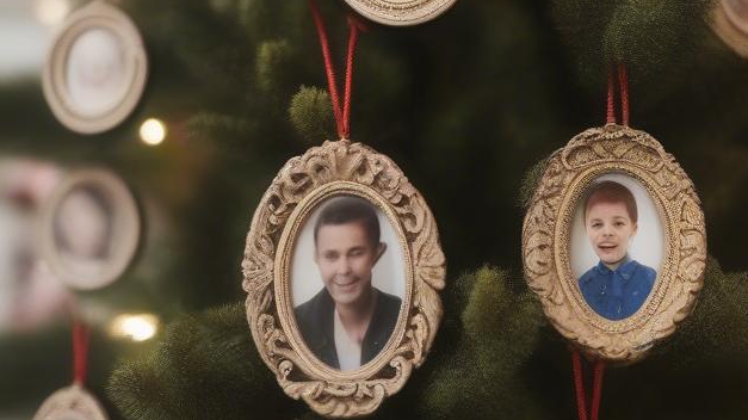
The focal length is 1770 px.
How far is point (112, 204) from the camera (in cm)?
76.7
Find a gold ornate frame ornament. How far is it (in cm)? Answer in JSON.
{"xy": [276, 277], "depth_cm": 61.1}
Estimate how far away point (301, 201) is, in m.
0.615
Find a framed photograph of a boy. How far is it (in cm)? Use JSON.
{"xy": [613, 241], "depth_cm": 60.8}
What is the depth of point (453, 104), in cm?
69.9
